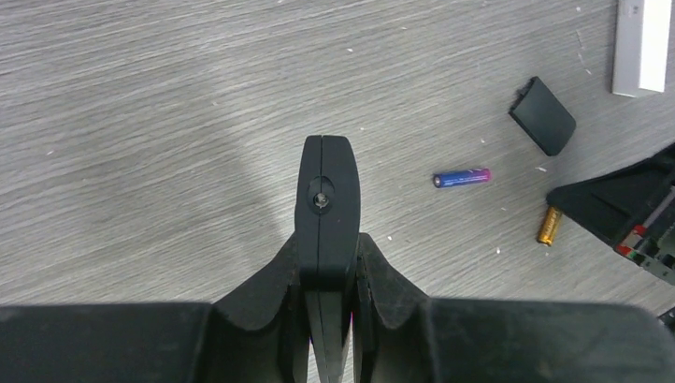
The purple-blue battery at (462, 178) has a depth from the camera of 291 mm.
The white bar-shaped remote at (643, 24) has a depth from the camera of 324 mm.
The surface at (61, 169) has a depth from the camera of 221 mm.
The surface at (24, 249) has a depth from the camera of 217 mm.
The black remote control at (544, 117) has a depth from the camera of 319 mm.
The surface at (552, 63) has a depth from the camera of 325 mm.
